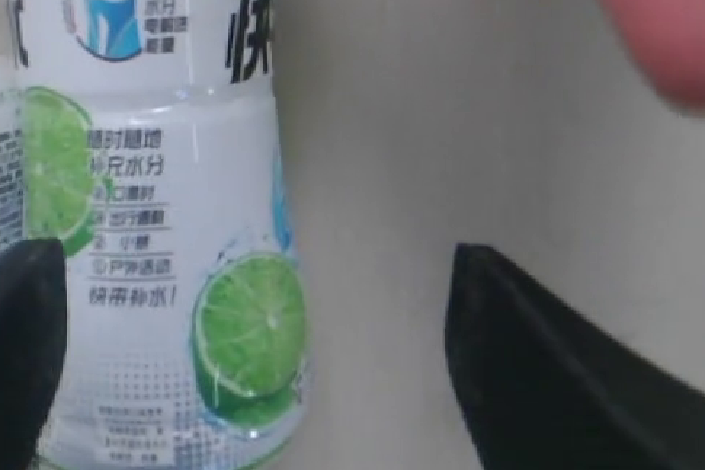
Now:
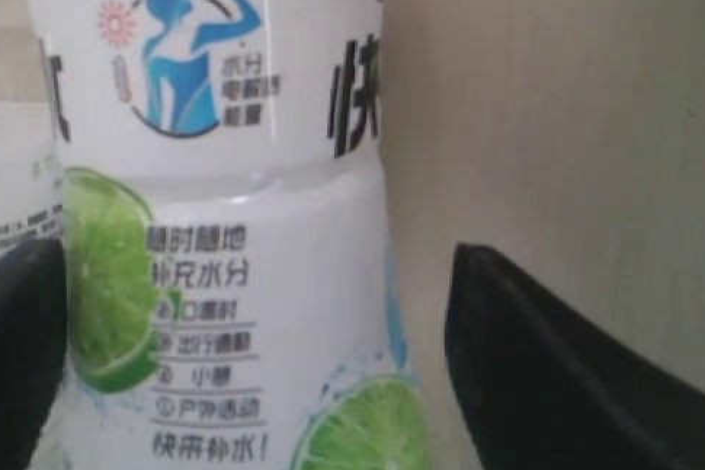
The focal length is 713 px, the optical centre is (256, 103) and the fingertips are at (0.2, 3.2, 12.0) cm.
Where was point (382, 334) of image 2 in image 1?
[268, 222]
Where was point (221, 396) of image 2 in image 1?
[142, 257]
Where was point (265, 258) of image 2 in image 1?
[176, 155]
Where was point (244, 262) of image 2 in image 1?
[160, 157]
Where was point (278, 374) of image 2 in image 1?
[185, 242]
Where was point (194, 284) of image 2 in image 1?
[122, 173]
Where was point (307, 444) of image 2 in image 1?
[206, 295]
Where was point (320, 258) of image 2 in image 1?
[220, 155]
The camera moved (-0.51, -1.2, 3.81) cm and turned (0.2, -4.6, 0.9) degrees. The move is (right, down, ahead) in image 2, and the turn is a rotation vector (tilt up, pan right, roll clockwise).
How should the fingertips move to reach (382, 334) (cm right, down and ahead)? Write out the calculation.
Match in image 1: (268, 222)
Lens distortion: small
Without the rotation = (268, 222) rotated by (-0.2, 4.6, -0.9) degrees = (327, 224)
Parallax in y = 224 - 334 = -110 px
Pixels from centre = 224 - 103 = 121 px
Depth = (focal length × move down - pixels from centre × move ahead) / parallax = (713 × (-1.2) - 121 × 3.81) / (-110) = (-855.6 - 461.01) / (-110) = -1316.61 / (-110) = 12.0 cm
Right of the camera = (x - centre x) × depth / focal length = (382 - 256) × 12.0 / 713 = 2.1 cm
Down from the camera = (y - centre y) × depth / focal length = (334 - 103) × 12.0 / 713 = 3.9 cm
Offset = (right, down, depth) - fingertips = (2.1, 3.9, 12.0) - (0.2, 3.2, 12.0) = (1.9, 0.7, 0.0) cm
Between the fingers? yes
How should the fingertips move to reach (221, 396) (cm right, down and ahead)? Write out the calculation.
Match in image 1: (142, 257)
Lens distortion: small
Without the rotation = (142, 257) rotated by (-0.2, 4.6, -0.9) degrees = (202, 259)
Parallax in y = 259 - 396 = -137 px
Pixels from centre = 259 - 103 = 156 px
Depth = (focal length × move down - pixels from centre × move ahead) / parallax = (713 × (-1.2) - 156 × 3.81) / (-137) = (-855.6 - 594.36) / (-137) = -1449.96 / (-137) = 10.6 cm
Right of the camera = (x - centre x) × depth / focal length = (221 - 256) × 10.6 / 713 = -0.5 cm
Down from the camera = (y - centre y) × depth / focal length = (396 - 103) × 10.6 / 713 = 4.4 cm
Offset = (right, down, depth) - fingertips = (-0.5, 4.4, 10.6) - (0.2, 3.2, 12.0) = (-0.7, 1.2, -1.4) cm
Between the fingers? yes
